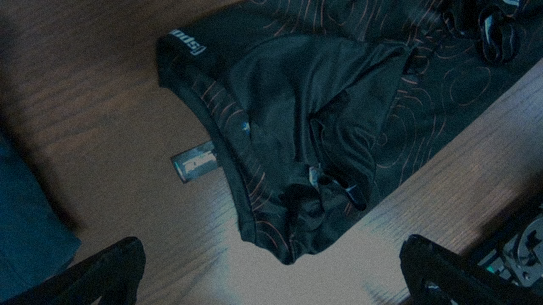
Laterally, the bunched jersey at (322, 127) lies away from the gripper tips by 2.1 inches right.
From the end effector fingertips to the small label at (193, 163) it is 8.4 inches.
